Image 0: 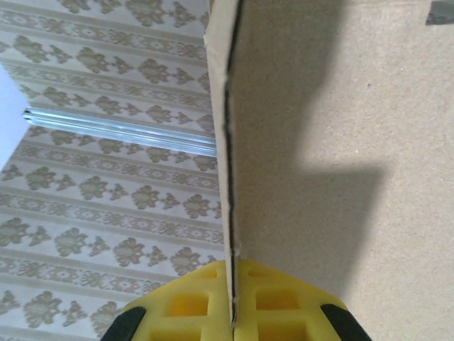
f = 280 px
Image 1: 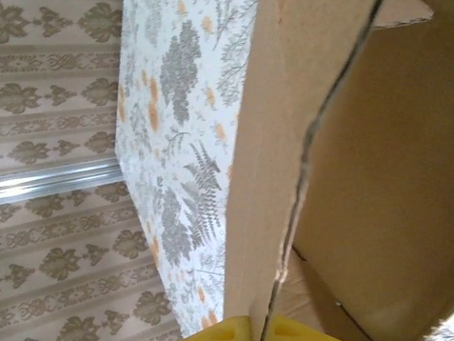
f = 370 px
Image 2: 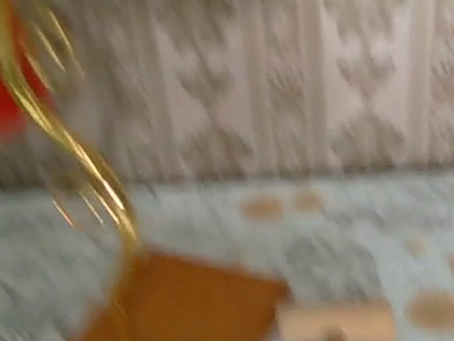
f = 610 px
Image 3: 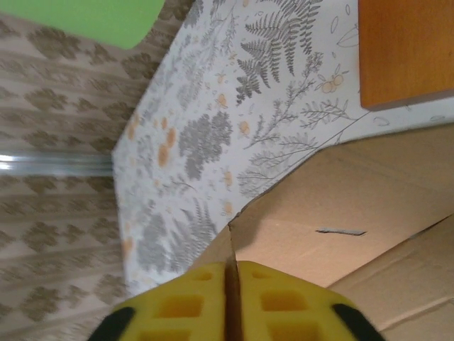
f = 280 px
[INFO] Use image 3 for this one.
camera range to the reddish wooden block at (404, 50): 6 in
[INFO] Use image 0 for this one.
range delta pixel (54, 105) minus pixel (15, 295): 7 in
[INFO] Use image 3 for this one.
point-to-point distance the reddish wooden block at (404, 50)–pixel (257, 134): 6 in
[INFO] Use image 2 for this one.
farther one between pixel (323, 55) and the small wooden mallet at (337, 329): pixel (323, 55)
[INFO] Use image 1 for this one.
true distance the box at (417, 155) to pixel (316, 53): 5 in
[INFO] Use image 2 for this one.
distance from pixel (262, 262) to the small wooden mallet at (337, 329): 4 in
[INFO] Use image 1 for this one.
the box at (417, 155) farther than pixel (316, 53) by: 4 in
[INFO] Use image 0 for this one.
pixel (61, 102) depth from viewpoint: 29 in
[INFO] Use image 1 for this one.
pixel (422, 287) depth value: 7 in
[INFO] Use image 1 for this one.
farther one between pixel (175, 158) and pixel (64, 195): pixel (64, 195)
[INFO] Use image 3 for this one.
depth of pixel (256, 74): 12 in
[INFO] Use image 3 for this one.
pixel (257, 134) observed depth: 11 in
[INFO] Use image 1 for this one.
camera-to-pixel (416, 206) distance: 7 in
